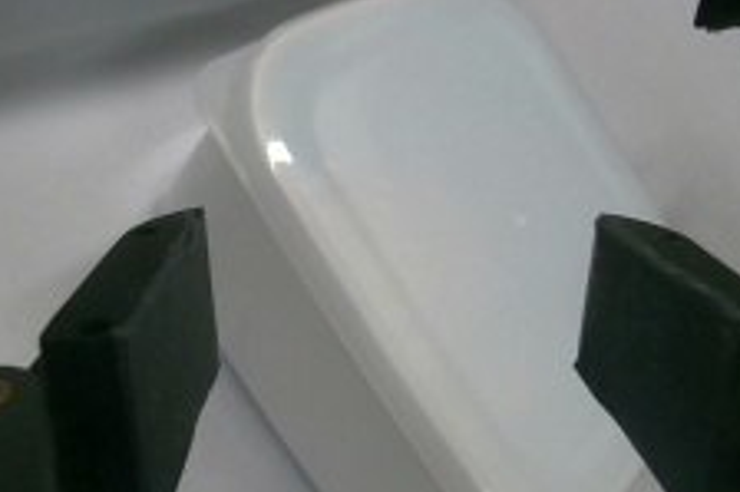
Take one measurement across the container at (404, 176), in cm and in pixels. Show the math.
True size ≈ 11.9 cm
Edge pixels: (251, 390), (621, 159)
Size in pixels = √((621 − 251)² + (390 − 159)²) = 436 px
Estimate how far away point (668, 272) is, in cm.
8.7
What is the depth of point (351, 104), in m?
0.149
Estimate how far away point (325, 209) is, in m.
0.135
